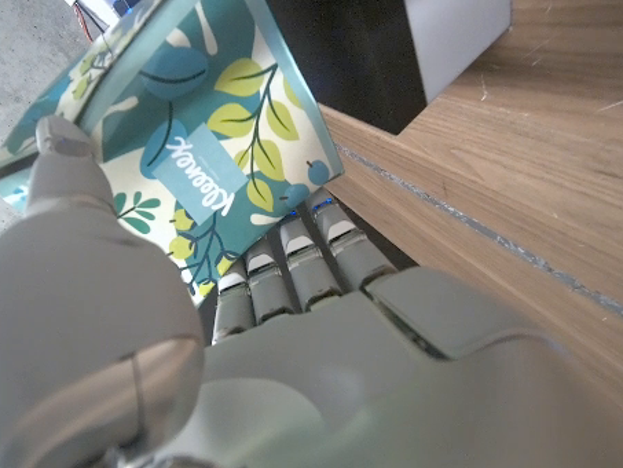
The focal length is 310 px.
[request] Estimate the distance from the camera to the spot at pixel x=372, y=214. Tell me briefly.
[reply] The depth is 67.3 cm.
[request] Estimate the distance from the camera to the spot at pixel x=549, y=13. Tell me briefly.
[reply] The depth is 16.9 cm.
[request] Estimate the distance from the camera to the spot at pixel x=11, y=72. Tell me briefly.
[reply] The depth is 65.4 cm.
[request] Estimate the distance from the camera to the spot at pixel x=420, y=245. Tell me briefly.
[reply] The depth is 57.0 cm.
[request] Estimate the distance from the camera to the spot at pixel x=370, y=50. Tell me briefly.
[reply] The depth is 14.6 cm.
